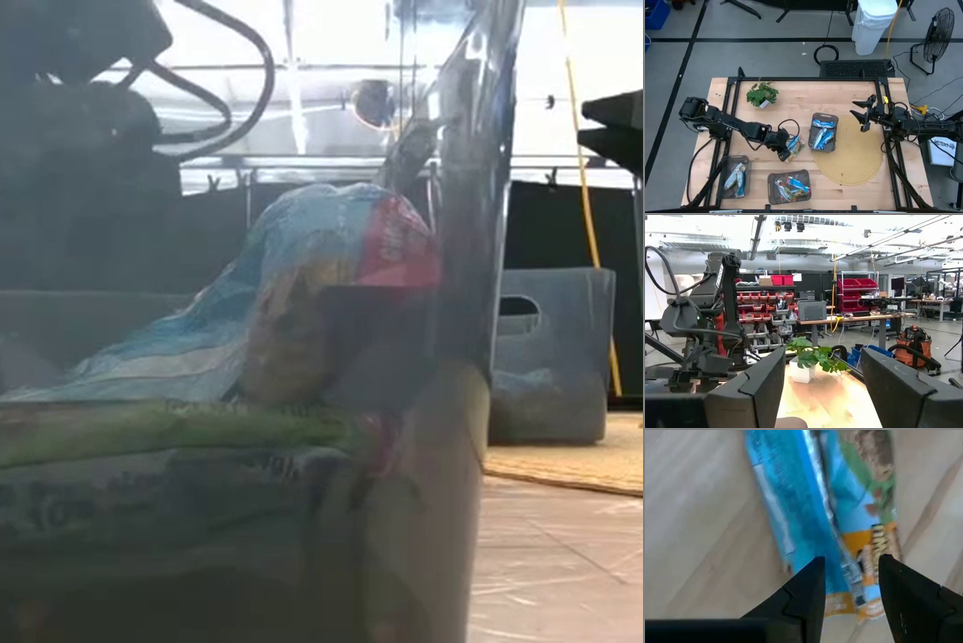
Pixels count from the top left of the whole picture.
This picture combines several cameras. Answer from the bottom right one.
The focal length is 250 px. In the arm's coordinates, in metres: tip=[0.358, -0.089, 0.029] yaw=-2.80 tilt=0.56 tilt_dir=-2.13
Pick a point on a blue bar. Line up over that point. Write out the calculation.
Blue bar: at (781, 486)
Where the gripper would land: (837, 558)
Gap right in the image: about -0.025 m
Gap up in the image: about 0.033 m
Image right, in the arm's axes = (cos(yaw), sin(yaw)) = (cos(-2.80), sin(-2.80)) = (-0.942, -0.335)
Image up, in the arm's axes = (-sin(yaw), cos(yaw)) = (0.335, -0.942)
Move = gap right * image right + gap up * image up = -0.025 * (-0.942, -0.335) + 0.033 * (0.335, -0.942) = (0.035, -0.023) m
New position = tip + move = (0.358, -0.089) + (0.035, -0.023) = (0.393, -0.112) m
Length of the move = sqrt(0.035^2 + (-0.023)^2) = 0.042 m
Lined up before moving (within 0.02 m)? 0.042 >= 0.02, so no
